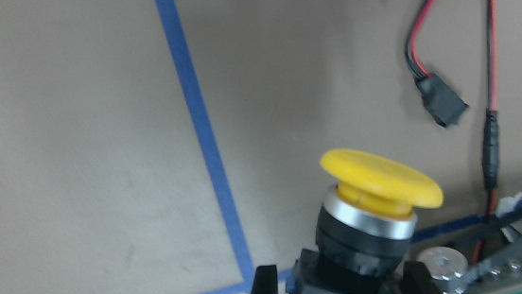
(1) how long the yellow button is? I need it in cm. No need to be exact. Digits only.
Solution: 4
